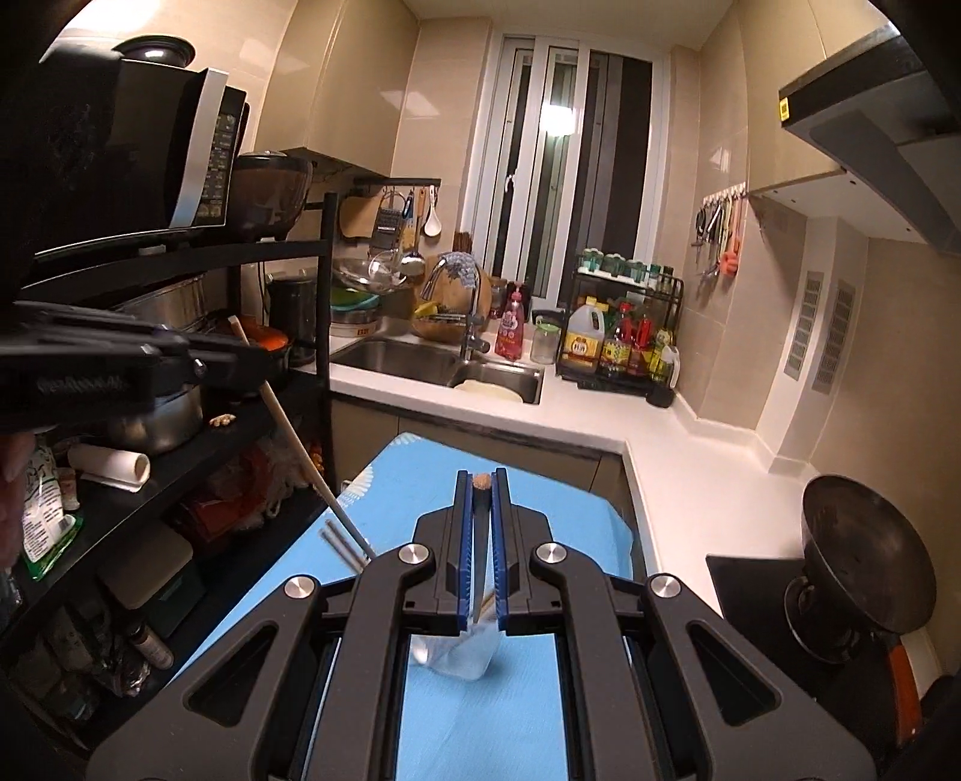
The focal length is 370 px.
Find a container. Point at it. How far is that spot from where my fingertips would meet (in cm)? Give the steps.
Where the fingertips would meet: at (482, 495), depth ≈ 12.9 cm
Container: at (585, 326), depth ≈ 118.4 cm
Forward = object depth - fingertip depth = 118.4 - 12.9 = 105.5 cm
Right of the fingertips ≈ 35.3 cm
Down from the fingertips ≈ -26.1 cm
Total distance = sqrt(forward^2 + right^2 + down^2) = sqrt(105.5^2 + 35.3^2 + (-26.1)^2) = 114.3 cm
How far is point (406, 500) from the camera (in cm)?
63.7
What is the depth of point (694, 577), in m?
0.447
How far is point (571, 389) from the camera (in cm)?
114.0
